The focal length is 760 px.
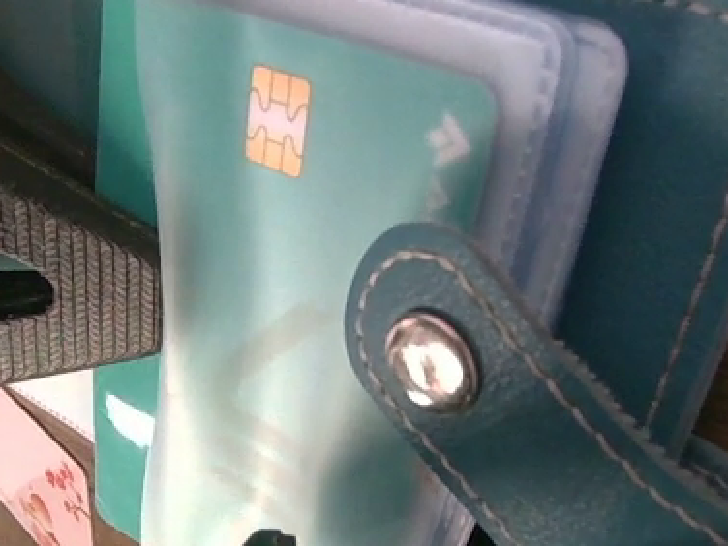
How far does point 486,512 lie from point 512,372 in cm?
1.6

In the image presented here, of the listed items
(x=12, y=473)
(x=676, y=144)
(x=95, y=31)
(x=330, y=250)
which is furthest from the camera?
(x=12, y=473)

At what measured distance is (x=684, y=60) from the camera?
0.06 metres

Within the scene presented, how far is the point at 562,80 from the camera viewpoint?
66 mm

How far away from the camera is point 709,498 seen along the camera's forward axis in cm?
6.3

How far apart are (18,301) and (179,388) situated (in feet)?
0.08

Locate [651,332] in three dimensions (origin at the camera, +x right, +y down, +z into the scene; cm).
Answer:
(2.7, 0.6, 7.1)

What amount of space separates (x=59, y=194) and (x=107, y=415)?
0.145 ft

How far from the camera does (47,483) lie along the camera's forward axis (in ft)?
0.67

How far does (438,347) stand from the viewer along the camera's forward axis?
7.2cm

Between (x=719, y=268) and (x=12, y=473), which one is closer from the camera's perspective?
(x=719, y=268)

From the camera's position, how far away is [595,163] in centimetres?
6.7

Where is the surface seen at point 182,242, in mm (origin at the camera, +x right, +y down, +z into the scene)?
(-23, -4, 97)

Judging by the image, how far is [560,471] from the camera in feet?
0.22

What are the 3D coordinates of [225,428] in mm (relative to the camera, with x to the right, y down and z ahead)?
(-19, 22, 105)

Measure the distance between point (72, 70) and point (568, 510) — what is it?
0.10 m

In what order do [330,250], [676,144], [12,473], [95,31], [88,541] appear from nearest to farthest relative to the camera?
[676,144] → [330,250] → [95,31] → [88,541] → [12,473]

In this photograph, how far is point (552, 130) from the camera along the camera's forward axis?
6.7 cm

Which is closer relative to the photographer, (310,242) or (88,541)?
(310,242)

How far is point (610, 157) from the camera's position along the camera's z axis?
0.07 m
